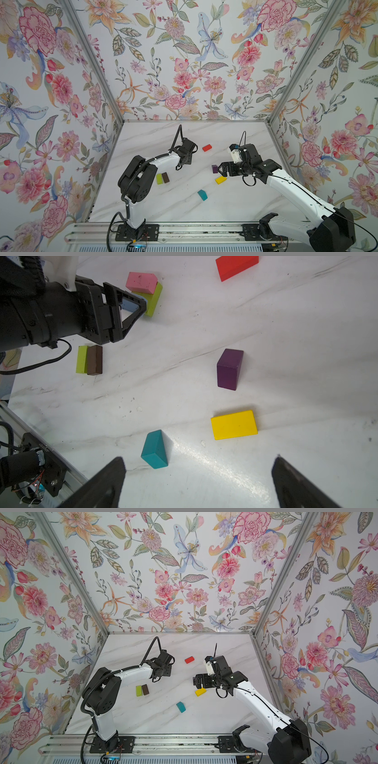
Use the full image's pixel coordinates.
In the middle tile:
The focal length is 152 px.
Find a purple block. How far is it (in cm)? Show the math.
Position in the image: (229, 369)
Edges: (216, 366), (239, 371)
Apparent span = √((239 - 216)² + (371 - 366)²) = 24 px
Physical span ≈ 3.2 cm
Depth = focal length · physical span / apparent span = 152 · 3.2 / 24 = 20.3 cm
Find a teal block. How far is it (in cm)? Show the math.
Position in the image: (155, 450)
Edges: (142, 452), (164, 448)
Apparent span = √((164 - 142)² + (452 - 448)²) = 22 px
Physical span ≈ 3.7 cm
Depth = focal length · physical span / apparent span = 152 · 3.7 / 22 = 25.6 cm
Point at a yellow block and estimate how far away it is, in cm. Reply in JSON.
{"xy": [234, 425], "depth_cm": 21.1}
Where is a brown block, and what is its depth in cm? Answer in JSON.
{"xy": [94, 360], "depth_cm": 33.4}
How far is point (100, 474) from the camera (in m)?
0.077
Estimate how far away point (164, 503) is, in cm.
25.6
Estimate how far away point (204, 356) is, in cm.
25.4
